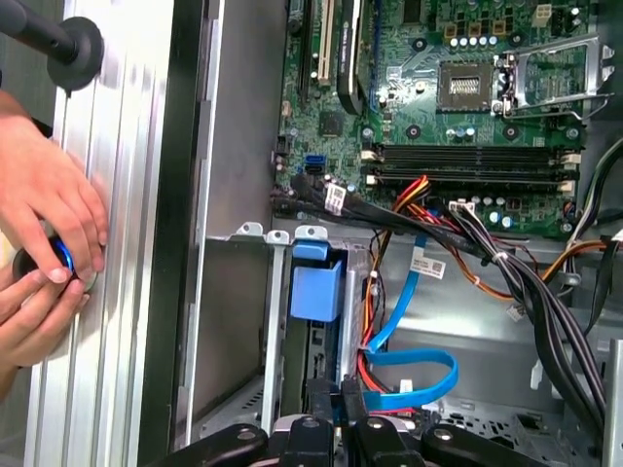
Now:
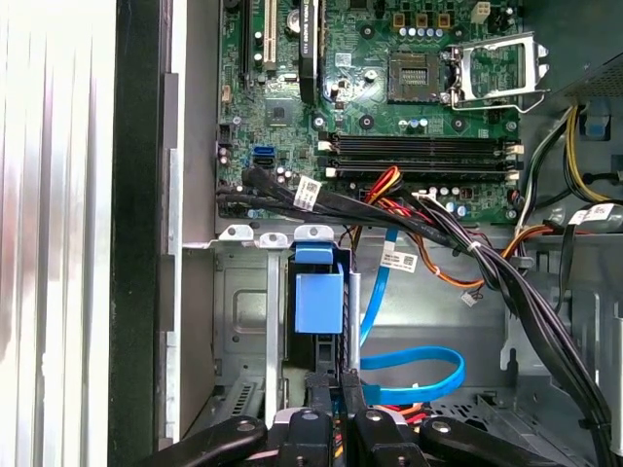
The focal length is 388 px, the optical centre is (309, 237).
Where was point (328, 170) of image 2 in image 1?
[368, 178]
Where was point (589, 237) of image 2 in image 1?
out of view
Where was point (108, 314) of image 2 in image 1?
[149, 285]
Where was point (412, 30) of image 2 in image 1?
[463, 40]
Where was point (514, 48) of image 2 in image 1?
[582, 50]
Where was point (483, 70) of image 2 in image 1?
[542, 75]
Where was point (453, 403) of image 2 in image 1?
[489, 419]
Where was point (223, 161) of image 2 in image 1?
[278, 167]
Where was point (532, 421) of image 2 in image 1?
[572, 451]
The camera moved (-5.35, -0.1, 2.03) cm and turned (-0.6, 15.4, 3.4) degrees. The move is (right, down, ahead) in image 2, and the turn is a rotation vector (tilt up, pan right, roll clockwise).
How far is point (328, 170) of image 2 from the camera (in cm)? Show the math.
Match in image 1: (368, 178)
Lens distortion: small
With the camera's turn undone = (368, 178) rotated by (0.6, -15.4, -3.4) degrees = (259, 174)
Parallax in x = 259 - 328 = -69 px
Pixels from centre = 259 - 309 = -50 px
Depth = (focal length × move right - pixels from centre × move ahead) / parallax = (388 × (-5.35) - (-50) × 2.03) / (-69) = (-2075.8 - (-101.5)) / (-69) = -1974.3 / (-69) = 28.6 cm
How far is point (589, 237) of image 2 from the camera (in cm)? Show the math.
Match in image 1: out of view, so can't triangulate
Depth ≈ 22.7 cm
